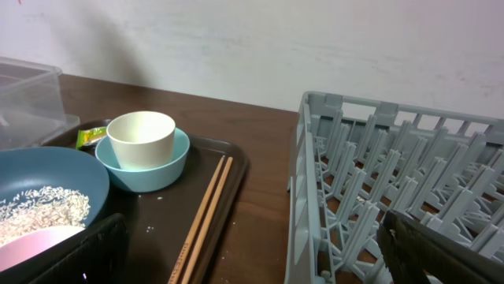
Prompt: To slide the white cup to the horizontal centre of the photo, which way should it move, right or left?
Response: Right

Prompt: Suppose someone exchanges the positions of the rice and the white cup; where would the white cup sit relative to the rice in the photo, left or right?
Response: Left

